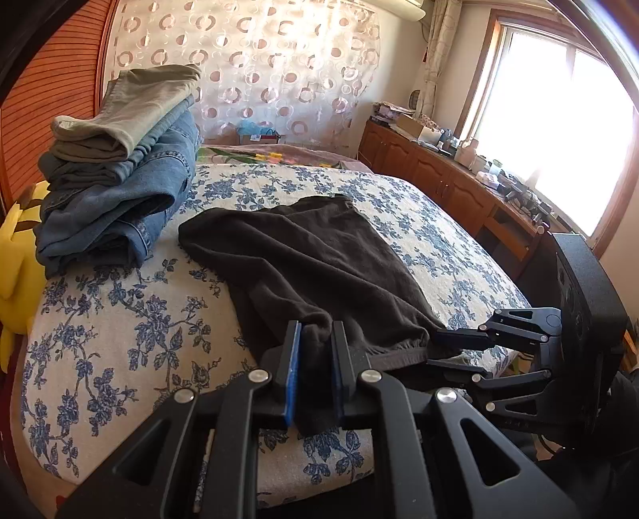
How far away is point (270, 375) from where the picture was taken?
0.079m

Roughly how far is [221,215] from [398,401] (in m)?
0.239

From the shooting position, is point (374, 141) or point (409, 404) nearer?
point (409, 404)

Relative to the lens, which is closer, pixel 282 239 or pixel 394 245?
pixel 282 239

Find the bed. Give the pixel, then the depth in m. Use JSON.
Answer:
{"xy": [120, 339], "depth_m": 0.141}

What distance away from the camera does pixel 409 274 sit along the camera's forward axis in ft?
0.836

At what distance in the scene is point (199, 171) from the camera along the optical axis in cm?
37.5

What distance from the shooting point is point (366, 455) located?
0.424 ft

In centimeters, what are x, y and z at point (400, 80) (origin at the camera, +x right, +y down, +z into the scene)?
(80.4, -179.6, 179.2)

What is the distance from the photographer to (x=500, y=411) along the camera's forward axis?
102 millimetres

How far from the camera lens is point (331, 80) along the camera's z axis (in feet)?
5.403

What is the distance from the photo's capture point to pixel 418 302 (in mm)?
230

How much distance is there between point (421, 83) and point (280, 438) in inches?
101.23

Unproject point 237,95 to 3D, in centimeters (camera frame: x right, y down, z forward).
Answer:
(-64.3, -135.9, 154.1)

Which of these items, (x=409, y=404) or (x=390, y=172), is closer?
(x=409, y=404)

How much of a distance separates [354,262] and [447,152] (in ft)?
6.133

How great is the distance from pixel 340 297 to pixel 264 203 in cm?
19.3

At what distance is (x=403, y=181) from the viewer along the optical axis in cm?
57.4
